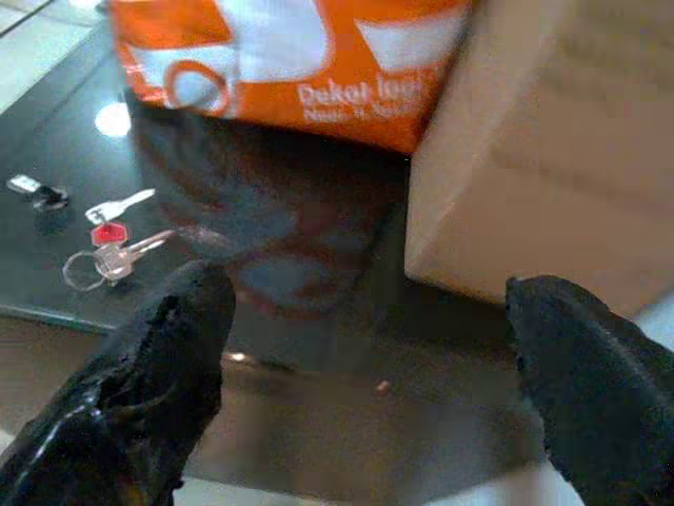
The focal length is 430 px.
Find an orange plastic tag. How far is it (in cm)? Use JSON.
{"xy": [352, 69], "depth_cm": 31.7}
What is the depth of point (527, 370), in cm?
9.3
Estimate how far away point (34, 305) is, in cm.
25.2
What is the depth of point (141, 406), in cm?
6.4
